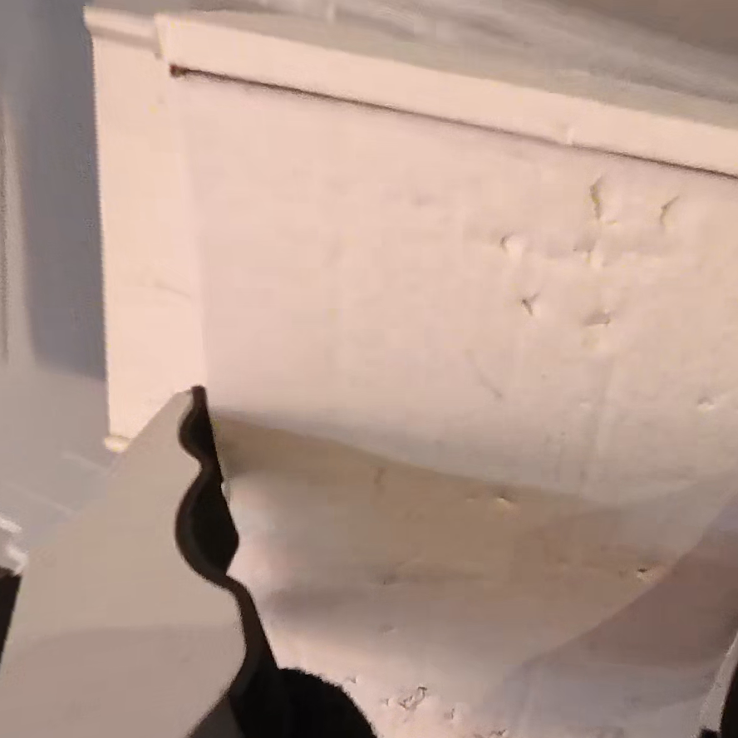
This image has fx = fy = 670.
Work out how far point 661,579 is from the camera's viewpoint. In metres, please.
About 0.113 m.
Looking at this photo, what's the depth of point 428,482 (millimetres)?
About 117 mm.
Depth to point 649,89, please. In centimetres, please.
About 11.0 cm.
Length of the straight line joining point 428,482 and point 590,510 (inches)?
About 1.1 in.
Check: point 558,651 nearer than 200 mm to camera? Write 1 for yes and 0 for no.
1
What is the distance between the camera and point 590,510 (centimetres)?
About 11.0 cm.
